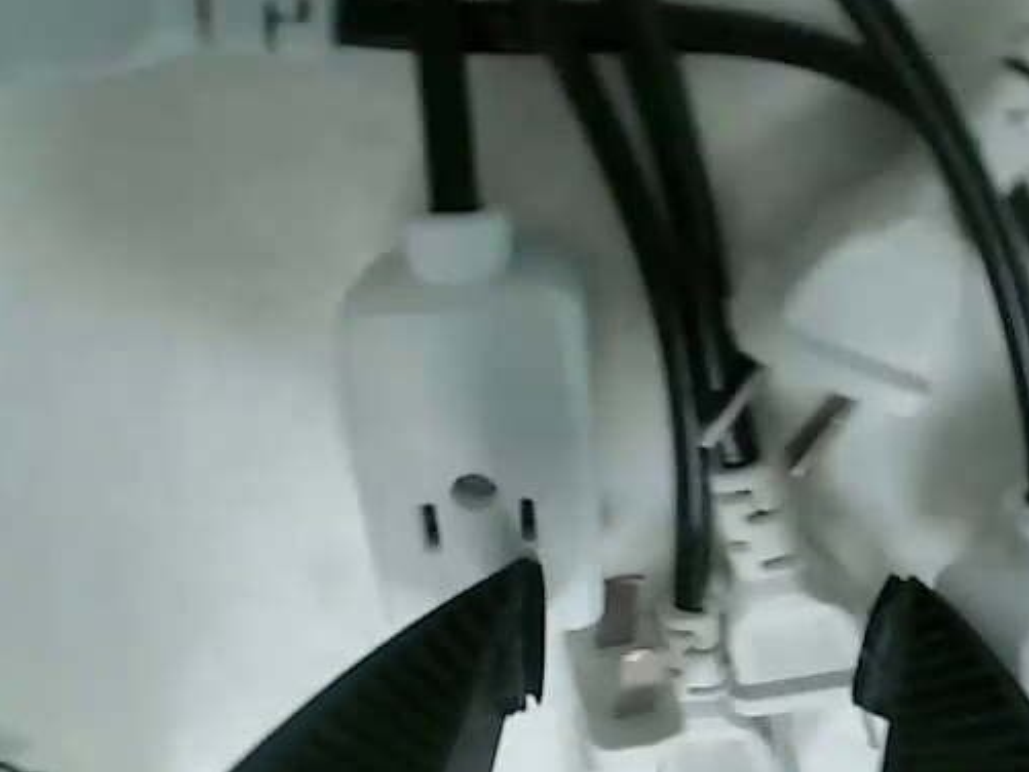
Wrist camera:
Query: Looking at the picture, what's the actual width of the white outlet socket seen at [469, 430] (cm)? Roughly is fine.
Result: about 3 centimetres
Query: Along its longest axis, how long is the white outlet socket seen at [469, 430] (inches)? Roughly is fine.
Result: about 2 inches
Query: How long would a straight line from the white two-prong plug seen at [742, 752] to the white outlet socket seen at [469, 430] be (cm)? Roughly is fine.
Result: about 7 centimetres
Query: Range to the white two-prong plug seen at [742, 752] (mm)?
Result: about 141 millimetres
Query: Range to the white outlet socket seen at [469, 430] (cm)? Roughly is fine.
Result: about 11 centimetres
